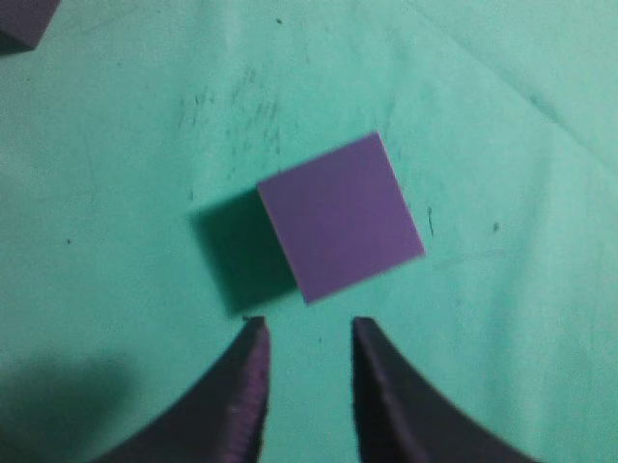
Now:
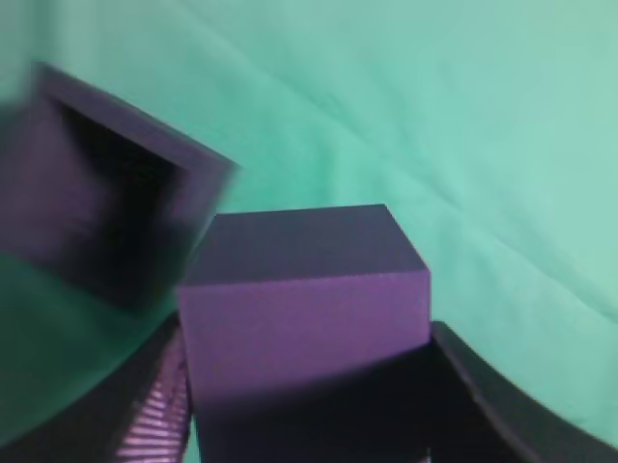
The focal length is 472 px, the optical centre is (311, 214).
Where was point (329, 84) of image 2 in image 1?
out of view
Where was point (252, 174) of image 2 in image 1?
out of view
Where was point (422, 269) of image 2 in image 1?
moved
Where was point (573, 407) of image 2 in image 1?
[513, 221]
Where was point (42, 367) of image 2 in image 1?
out of view
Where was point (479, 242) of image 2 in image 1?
[406, 32]
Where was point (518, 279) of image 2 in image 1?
[449, 75]
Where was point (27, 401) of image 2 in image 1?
out of view
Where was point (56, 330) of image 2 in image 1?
out of view
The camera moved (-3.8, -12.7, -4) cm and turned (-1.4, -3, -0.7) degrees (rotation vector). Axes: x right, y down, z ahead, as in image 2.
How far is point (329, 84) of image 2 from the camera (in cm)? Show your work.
In image 1: out of view, so can't triangulate
Depth by eye ~ 29.4 cm
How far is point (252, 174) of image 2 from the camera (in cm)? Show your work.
In image 1: out of view, so can't triangulate
Depth by eye ~ 29.2 cm
